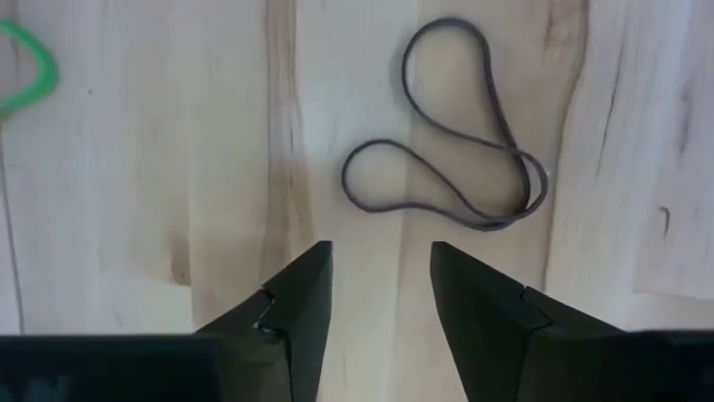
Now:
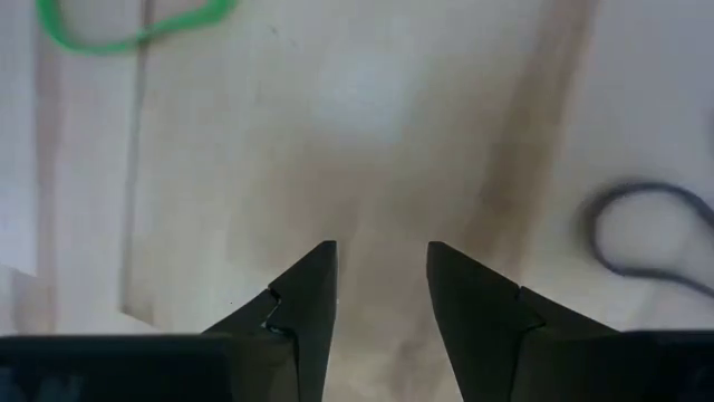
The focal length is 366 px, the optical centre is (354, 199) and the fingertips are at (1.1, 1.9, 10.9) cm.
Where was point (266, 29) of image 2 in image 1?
[84, 91]
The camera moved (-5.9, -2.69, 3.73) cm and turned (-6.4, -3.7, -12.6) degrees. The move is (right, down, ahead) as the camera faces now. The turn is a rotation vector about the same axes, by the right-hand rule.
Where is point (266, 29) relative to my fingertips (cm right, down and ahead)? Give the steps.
Match in image 1: (84, 91)
Lens distortion: small
With the camera's turn undone = (84, 91) rotated by (6.4, 3.7, 12.6) degrees = (141, -4)
Parallax in x = 141 - 266 = -125 px
Pixels from centre = 141 - 354 = -213 px
Depth = (focal length * move right - pixels from centre * move ahead) / parallax = (366 * (-5.9) - (-213) * 3.73) / (-125) = (-2159.4 - (-794.49)) / (-125) = -1364.91 / (-125) = 10.9 cm
Right of the camera = (x - centre x) * depth / focal length = (266 - 354) * 10.9 / 366 = -2.6 cm
Down from the camera = (y - centre y) * depth / focal length = (29 - 199) * 10.9 / 366 = -5.1 cm
Offset = (right, down, depth) - fingertips = (-2.6, -5.1, 10.9) - (1.1, 1.9, 10.9) = (-3.7, -7.0, 0.0) cm
Between the fingers? no
